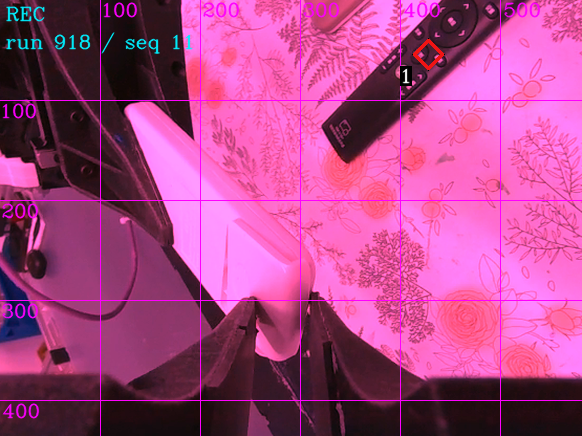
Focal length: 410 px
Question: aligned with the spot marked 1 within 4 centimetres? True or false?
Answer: False

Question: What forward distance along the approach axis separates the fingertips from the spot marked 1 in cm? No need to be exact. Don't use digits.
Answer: Nineteen centimetres

